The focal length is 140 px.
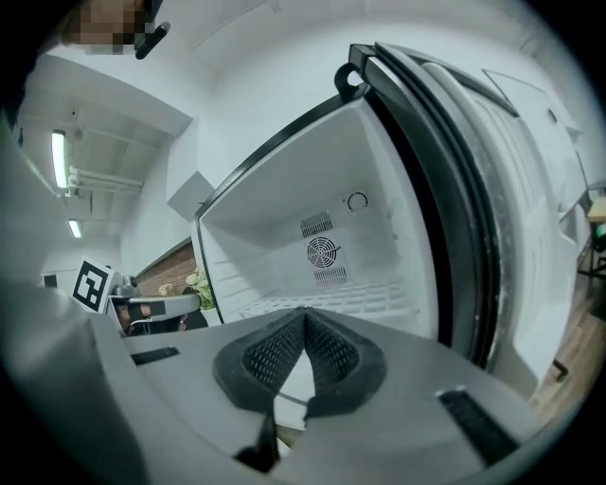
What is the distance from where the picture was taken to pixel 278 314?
8.9 cm

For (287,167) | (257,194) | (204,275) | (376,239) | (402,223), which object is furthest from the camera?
(204,275)

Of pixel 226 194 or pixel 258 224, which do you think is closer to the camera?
pixel 226 194

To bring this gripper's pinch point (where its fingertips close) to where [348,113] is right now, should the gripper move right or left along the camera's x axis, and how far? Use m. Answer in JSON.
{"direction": "right", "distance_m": 0.055}

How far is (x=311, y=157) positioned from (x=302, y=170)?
0.102 feet

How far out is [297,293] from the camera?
1.348 feet

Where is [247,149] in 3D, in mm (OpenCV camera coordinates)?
(-300, -485, 666)

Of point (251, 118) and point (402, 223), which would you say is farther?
point (251, 118)

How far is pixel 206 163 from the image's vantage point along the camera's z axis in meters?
0.624

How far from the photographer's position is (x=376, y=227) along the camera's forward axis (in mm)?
291

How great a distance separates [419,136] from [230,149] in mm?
946

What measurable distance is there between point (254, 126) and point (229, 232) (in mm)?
688

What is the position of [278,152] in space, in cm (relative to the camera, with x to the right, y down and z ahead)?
(-3.1, -10.9, 16.0)

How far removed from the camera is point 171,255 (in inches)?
49.91

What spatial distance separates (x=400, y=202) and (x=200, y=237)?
0.370m

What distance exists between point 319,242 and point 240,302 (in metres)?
0.246

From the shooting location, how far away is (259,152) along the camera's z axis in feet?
0.560

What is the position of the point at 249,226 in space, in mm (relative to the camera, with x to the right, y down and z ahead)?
(-152, -36, 389)

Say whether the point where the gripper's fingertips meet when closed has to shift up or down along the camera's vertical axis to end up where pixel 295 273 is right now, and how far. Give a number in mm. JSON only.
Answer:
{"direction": "down", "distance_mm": 45}

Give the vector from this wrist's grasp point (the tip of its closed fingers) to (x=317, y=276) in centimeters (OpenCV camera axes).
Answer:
(4.5, 4.5, 26.6)

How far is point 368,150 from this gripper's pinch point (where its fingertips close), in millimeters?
203

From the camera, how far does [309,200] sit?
1.118 feet

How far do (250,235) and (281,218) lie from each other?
0.333 ft

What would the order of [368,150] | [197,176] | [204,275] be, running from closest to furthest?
1. [368,150]
2. [204,275]
3. [197,176]

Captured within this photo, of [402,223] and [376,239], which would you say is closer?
[402,223]

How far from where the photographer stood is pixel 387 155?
0.342 ft

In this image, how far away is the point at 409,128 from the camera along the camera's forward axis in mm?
69
